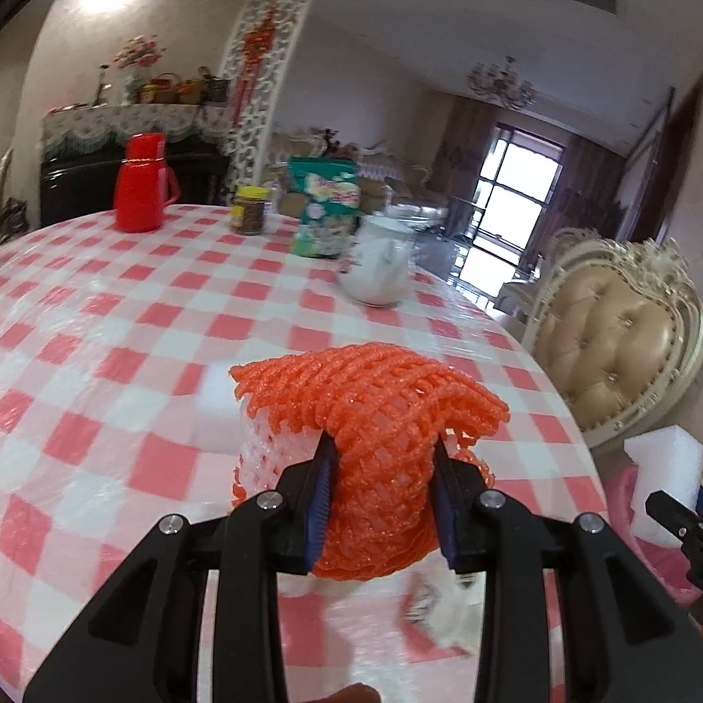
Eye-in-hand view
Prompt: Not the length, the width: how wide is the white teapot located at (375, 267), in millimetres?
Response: Around 112 mm, I'd say.

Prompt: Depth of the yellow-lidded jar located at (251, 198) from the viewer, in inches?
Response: About 26.0 in.

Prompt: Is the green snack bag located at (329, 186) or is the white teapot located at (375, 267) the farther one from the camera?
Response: Farther: the green snack bag

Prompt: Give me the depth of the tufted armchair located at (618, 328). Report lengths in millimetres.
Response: 601 mm from the camera.

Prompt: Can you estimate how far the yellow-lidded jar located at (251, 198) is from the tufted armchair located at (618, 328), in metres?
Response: That's roughly 0.876 m.

